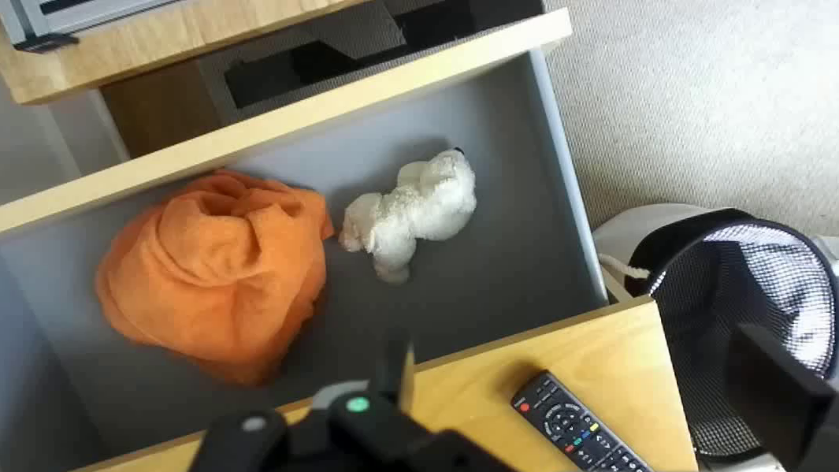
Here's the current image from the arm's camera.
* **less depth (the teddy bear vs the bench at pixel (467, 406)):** the bench
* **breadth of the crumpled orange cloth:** 0.265 m
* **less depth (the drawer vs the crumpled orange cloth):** the drawer
